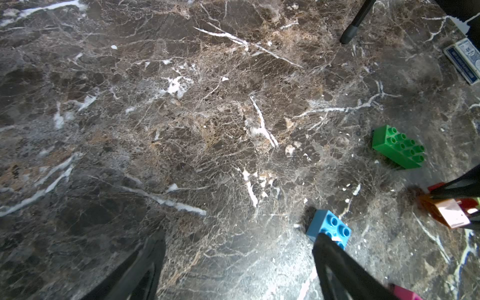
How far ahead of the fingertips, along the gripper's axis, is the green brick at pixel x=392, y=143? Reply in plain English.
Something like 5.6 inches.
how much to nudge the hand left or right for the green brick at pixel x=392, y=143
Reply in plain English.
Roughly 8.4 inches right for the green brick at pixel x=392, y=143.
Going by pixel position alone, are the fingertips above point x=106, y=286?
Yes.
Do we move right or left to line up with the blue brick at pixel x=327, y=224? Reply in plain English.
Right, no doubt.
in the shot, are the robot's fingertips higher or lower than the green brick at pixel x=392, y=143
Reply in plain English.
The robot's fingertips are lower in the shot.
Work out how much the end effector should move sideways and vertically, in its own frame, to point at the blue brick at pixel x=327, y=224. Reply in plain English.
In the tool frame, pointing the fingers straight at the blue brick at pixel x=327, y=224 calls for a shift of 3.8 inches right and 2.4 inches down.
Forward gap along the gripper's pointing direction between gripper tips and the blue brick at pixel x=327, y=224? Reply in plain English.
2.4 inches along the approach axis.
